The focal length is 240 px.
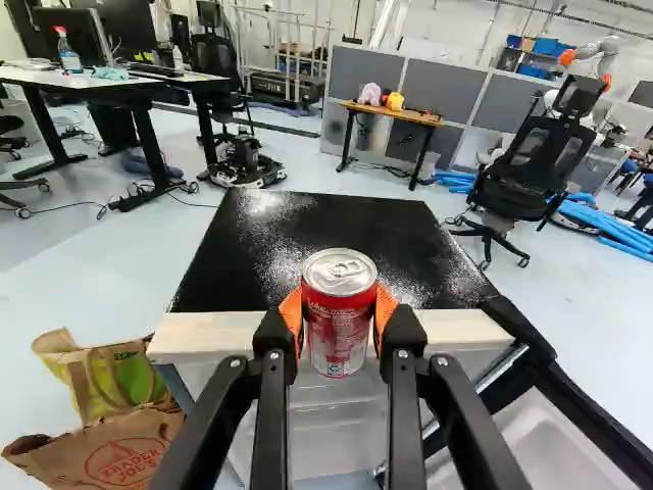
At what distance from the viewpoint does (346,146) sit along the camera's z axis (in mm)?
2830

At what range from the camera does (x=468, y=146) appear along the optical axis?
2922 mm

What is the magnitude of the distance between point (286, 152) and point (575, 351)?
10.749ft

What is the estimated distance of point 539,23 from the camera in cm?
557.3

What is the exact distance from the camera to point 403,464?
8.1 centimetres

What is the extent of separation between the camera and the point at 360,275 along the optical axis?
177 mm

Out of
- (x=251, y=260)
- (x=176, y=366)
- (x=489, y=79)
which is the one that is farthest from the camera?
(x=489, y=79)

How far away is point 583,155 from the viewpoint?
1392 millimetres

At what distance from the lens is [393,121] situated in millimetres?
2850

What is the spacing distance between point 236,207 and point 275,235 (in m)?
0.120

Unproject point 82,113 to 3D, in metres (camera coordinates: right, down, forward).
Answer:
(-3.549, -1.974, 3.270)

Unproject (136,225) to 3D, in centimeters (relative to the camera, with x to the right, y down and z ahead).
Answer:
(-134.5, -20.2, 162.3)

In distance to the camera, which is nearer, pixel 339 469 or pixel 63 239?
pixel 339 469

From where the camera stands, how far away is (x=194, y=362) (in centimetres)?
25.7

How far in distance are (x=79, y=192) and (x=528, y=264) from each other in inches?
141.39

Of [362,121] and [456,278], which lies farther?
[362,121]

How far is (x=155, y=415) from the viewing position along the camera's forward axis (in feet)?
1.977

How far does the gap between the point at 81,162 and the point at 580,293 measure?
4.364 meters

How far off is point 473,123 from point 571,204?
142.3 centimetres

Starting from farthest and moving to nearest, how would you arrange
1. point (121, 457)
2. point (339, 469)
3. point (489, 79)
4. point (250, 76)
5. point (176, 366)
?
point (250, 76)
point (489, 79)
point (339, 469)
point (121, 457)
point (176, 366)

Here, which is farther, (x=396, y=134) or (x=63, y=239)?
(x=396, y=134)

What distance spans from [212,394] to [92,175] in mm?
2951

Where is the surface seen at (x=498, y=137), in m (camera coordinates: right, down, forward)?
(1.885, -1.370, 2.805)
